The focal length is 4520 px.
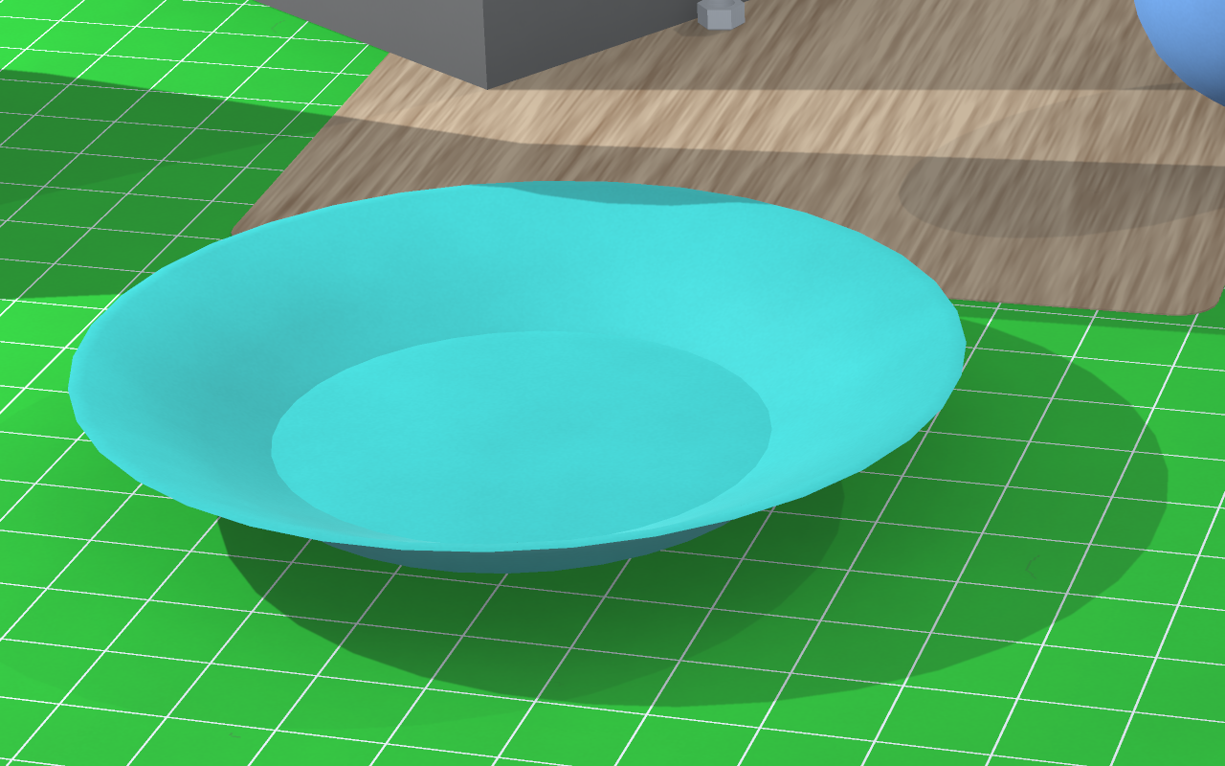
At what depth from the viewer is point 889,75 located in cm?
102.4

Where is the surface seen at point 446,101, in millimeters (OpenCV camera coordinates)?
(-37, -64, 1020)

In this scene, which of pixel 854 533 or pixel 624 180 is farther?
pixel 624 180

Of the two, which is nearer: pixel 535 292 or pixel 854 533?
pixel 854 533

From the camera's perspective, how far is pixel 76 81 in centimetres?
104.1

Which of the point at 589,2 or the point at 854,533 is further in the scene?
the point at 589,2

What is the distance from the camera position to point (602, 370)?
87.4cm

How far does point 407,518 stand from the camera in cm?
81.9

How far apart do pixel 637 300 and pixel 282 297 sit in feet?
0.230

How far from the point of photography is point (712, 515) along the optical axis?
0.776m

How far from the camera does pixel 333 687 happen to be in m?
0.770

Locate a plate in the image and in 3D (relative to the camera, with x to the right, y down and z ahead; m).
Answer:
[517,371], at (-0.018, -0.002, 0.876)

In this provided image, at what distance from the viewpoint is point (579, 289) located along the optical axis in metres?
0.898

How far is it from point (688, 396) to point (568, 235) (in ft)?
0.199

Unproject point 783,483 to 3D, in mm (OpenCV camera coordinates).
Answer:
(31, 18, 807)

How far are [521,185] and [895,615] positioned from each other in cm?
16.8

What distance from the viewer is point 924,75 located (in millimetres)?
1023

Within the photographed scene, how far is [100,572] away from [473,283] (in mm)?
121
